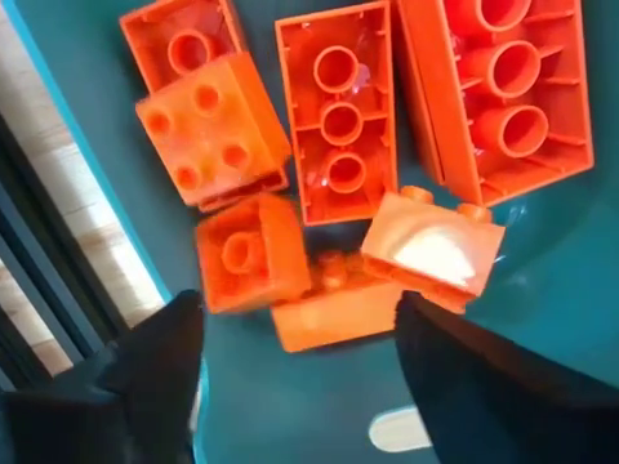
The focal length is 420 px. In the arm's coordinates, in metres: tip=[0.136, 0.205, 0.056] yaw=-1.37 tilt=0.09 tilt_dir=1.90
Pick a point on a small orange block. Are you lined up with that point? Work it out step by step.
Small orange block: pixel (330, 309)
Where the gripper would land: (301, 268)
Gap right in the picture ≈ 0.011 m
Gap up in the picture ≈ -0.017 m
Picture right, in the arm's axes = (cos(yaw), sin(yaw)) = (cos(-1.37), sin(-1.37)) = (0.199, -0.980)
Picture up, in the arm's axes = (-sin(yaw), cos(yaw)) = (0.980, 0.199)
Move = gap right × picture right + gap up × picture up = 0.011 × (0.199, -0.980) + (-0.017) × (0.980, 0.199) = (-0.014, -0.014) m
Target = tip + move = (0.136, 0.205) + (-0.014, -0.014) = (0.122, 0.191) m
Length of the move = √((-0.014)² + (-0.014)²) = 0.01980 m
Lined up (within 0.02 m)? 0.01980 < 0.02, so yes
